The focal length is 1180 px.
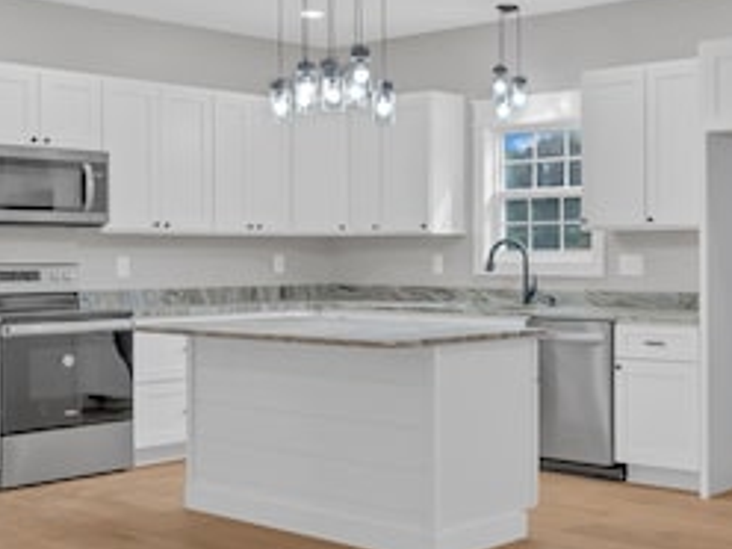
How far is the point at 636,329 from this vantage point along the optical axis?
5.97 m

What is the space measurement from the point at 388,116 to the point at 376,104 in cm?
9

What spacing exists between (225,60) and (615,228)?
2.99 m

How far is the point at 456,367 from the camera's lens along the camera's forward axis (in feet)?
14.8

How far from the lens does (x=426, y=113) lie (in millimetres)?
7385

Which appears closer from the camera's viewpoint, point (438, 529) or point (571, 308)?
point (438, 529)

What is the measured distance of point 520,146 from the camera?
7.35 meters

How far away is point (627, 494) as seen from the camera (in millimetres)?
5778

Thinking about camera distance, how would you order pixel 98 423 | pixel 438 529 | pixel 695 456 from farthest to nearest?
pixel 98 423 > pixel 695 456 > pixel 438 529

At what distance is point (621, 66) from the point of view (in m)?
6.58

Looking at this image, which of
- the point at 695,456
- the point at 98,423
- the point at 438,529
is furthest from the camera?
the point at 98,423

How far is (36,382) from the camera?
256 inches

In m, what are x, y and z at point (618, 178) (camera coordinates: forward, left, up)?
(6.29, -1.37, 0.52)

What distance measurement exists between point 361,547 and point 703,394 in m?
1.94

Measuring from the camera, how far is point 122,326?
6.63 metres

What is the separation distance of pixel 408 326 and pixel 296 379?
0.55m

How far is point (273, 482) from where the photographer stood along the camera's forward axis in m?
5.24

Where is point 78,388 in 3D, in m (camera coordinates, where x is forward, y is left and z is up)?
(6.68, 1.49, -0.60)

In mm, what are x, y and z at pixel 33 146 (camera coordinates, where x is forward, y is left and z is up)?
(6705, 1727, 687)

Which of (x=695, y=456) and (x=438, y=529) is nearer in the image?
(x=438, y=529)

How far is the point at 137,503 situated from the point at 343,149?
2852 millimetres

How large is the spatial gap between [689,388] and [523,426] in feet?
4.46
